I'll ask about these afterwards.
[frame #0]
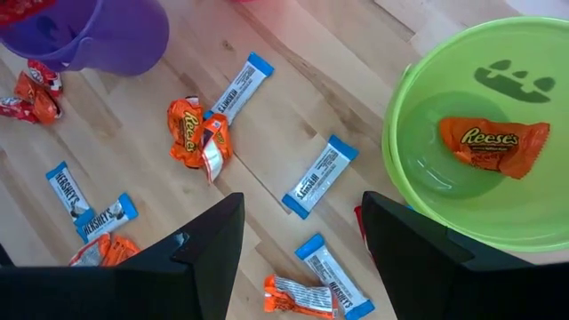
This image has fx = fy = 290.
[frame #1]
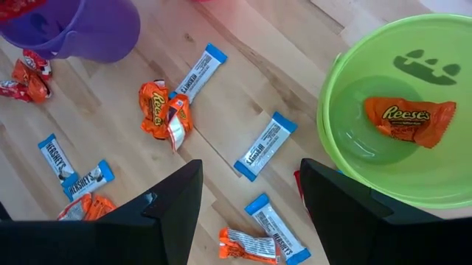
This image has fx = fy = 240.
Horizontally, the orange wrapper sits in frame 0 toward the right.
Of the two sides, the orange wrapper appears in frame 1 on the right.
